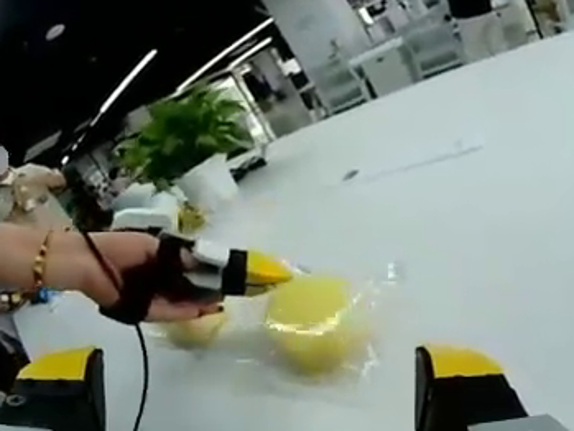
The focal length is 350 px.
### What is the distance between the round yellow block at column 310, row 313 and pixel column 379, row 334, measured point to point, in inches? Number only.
2.5

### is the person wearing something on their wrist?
Yes, a bracelet.

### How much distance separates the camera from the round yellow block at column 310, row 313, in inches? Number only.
11.4

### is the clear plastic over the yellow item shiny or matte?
Shiny

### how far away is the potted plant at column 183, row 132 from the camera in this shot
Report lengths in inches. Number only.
33.2

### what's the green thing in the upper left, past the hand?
It's a leafy plant in a white pot.

